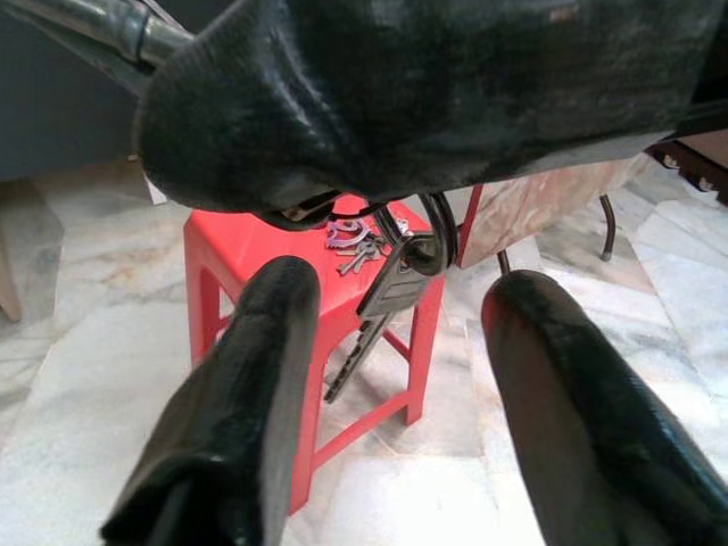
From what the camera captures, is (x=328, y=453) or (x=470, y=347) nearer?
(x=328, y=453)

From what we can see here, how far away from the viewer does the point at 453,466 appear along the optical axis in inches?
34.41

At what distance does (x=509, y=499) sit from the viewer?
84.3 centimetres

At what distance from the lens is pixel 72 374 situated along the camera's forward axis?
0.930 metres

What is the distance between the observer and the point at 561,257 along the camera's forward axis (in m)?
1.354

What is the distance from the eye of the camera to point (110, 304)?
41.68 inches

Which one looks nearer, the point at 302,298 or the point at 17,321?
the point at 302,298

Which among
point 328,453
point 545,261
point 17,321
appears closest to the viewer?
point 328,453

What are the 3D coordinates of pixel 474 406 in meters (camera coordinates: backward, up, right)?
(-0.972, -0.284, 0.226)

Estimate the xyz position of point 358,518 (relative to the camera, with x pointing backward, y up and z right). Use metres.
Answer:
(-0.792, -0.425, -0.016)

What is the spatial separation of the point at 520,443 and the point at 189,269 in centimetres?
68.1

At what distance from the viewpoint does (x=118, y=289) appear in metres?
1.091

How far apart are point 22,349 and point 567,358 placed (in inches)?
46.22

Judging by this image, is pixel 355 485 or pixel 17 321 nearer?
pixel 355 485

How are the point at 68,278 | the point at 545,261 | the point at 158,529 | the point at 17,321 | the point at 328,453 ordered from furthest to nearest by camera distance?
the point at 545,261, the point at 68,278, the point at 17,321, the point at 328,453, the point at 158,529

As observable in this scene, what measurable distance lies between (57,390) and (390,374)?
2.204 feet

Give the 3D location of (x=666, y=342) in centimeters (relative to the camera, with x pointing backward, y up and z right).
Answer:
(-115.9, -17.9, 75.5)

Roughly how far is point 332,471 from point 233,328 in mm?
851

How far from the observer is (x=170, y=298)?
108.7cm

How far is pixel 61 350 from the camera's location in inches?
37.93

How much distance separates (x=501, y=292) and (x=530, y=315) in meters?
0.015

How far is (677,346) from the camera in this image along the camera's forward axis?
3.795ft

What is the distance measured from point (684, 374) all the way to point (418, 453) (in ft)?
2.294
